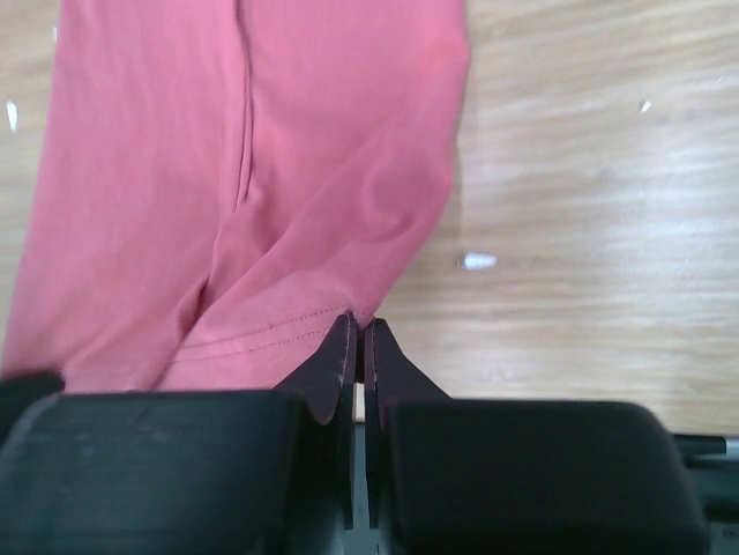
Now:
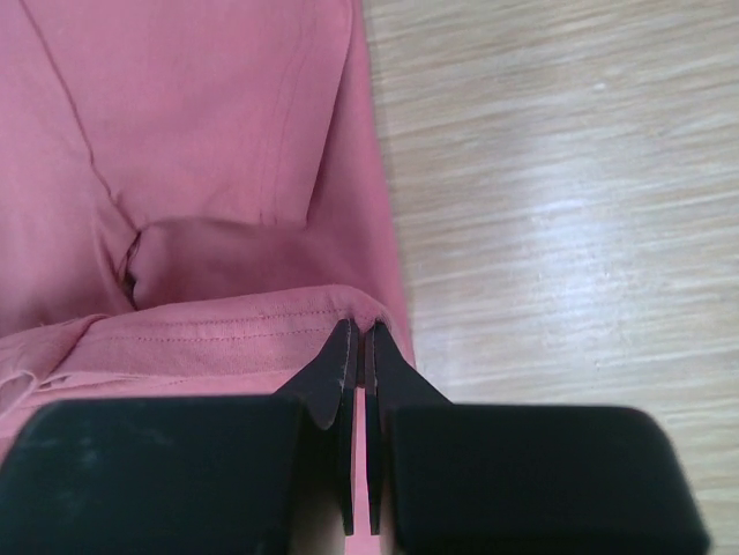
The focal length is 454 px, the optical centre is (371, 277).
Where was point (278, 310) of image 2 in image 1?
moved
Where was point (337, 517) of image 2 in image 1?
on the gripper
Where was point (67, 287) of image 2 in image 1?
out of view
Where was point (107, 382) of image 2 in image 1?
out of view
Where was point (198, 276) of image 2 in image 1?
out of view
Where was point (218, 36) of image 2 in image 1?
out of view
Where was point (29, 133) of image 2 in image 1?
out of view
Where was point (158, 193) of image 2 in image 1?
out of view
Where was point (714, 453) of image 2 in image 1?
out of view
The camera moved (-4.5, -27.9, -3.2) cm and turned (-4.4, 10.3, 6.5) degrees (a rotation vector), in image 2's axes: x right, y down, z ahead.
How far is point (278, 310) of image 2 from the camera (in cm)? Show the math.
Match in image 1: it moved, so can't triangulate
Depth by eye ~ 17.2 cm
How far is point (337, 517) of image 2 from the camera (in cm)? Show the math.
Match in image 1: it moves with the camera, so can't triangulate
Depth by eye ~ 7.2 cm
